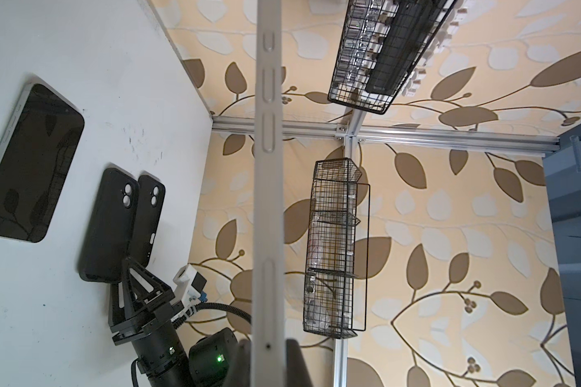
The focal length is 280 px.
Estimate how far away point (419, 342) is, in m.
0.672
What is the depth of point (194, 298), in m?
0.458
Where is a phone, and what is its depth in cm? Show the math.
Position in the image: (17, 199)
Endpoints: (3, 236), (55, 92)
Span in the image = √((55 − 3)² + (236 − 92)²) = 153 px
Physical span ≈ 14.6 cm
Distance from the camera = focal length × physical span / span in the image = 280 × 14.6 / 153 = 26.7 cm
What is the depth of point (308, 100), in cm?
71.9
